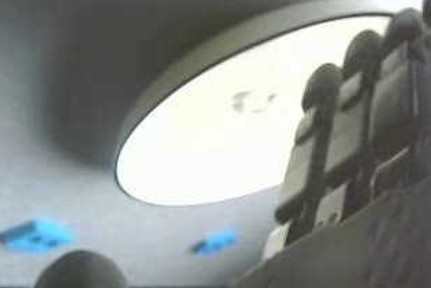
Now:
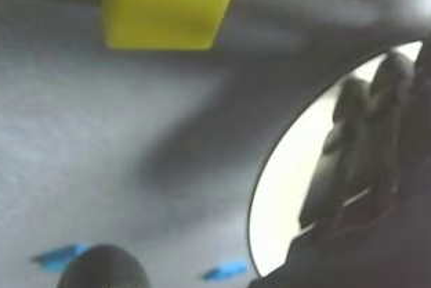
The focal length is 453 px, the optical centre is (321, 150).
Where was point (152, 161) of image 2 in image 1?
[82, 121]
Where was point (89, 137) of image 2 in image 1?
out of view
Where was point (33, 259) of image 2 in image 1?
out of view
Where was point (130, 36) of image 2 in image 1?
out of view
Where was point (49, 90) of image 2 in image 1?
out of view
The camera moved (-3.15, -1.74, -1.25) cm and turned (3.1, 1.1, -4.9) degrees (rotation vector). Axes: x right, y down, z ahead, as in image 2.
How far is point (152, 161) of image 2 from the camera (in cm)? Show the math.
Match in image 1: (82, 121)
Lens distortion: small
Corrected for the turn = (82, 121) rotated by (-3.1, -1.1, 4.9) degrees = (74, 125)
Parallax in x = 74 - 152 = -78 px
Pixels from centre = 74 - 321 = -247 px
Depth = (focal length * move right - pixels from centre * move ahead) / parallax = (453 * (-3.15) - (-247) * (-1.25)) / (-78) = (-1426.95 - 308.75) / (-78) = -1735.7 / (-78) = 22.3 cm
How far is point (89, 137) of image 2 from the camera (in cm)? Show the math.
Match in image 1: out of view, so can't triangulate
Estimated depth ≈ 18.8 cm
